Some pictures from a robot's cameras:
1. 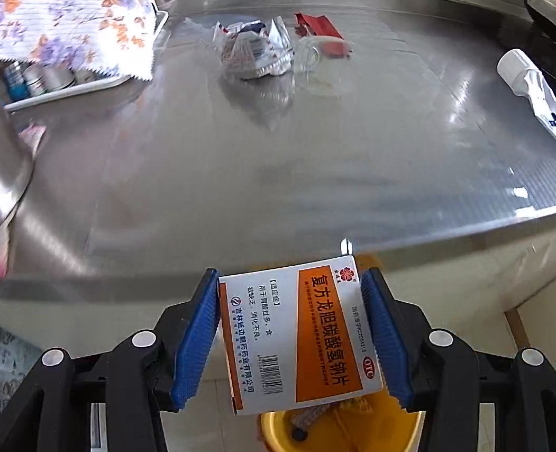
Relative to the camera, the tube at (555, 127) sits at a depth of 0.135 meters.
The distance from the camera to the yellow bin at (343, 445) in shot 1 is 0.514 meters.
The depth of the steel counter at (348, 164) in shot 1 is 0.268 meters.
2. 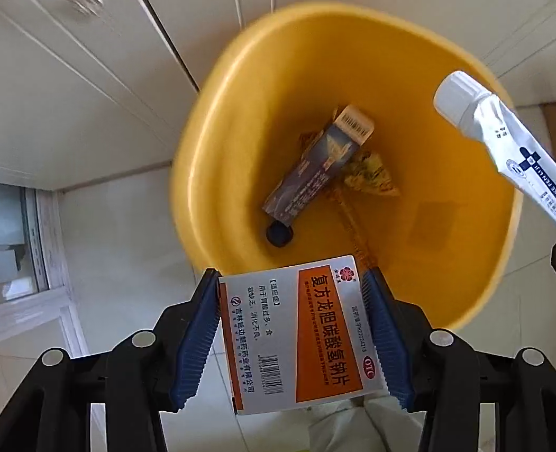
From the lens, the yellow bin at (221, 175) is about 0.240 meters away.
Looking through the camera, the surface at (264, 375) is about 0.097 meters away.
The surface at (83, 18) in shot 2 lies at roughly 0.151 meters from the camera.
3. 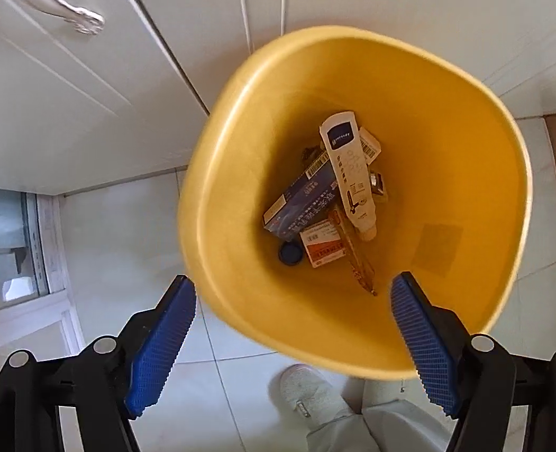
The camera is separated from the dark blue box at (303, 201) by 0.353 meters.
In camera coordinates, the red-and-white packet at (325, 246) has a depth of 0.383 meters.
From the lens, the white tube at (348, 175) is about 0.334 meters away.
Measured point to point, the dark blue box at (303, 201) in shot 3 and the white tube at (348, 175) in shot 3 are 0.057 meters apart.
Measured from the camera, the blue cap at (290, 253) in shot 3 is 0.390 meters away.
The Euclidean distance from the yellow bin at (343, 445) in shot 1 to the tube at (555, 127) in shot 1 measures 0.615 meters.
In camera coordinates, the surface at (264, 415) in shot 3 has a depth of 0.681 meters.
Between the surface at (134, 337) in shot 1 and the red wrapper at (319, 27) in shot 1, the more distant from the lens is the red wrapper at (319, 27) in shot 1.
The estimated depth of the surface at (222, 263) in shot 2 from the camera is 0.196 meters.
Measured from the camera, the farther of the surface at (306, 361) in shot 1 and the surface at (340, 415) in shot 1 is the surface at (340, 415) in shot 1.
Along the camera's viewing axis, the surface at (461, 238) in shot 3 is 0.248 meters out.
